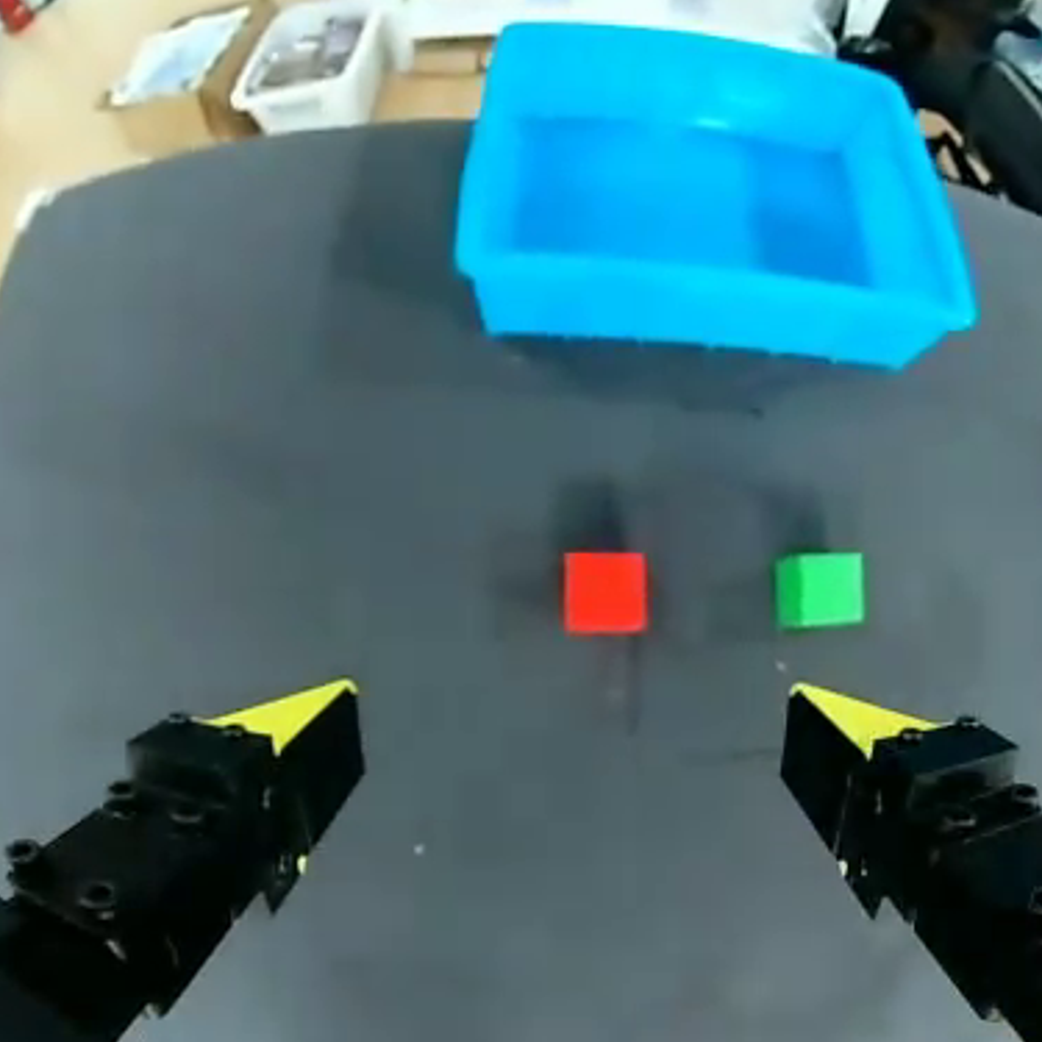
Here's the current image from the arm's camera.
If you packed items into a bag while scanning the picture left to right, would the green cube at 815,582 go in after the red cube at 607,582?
yes

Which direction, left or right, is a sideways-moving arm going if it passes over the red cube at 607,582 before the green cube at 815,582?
right

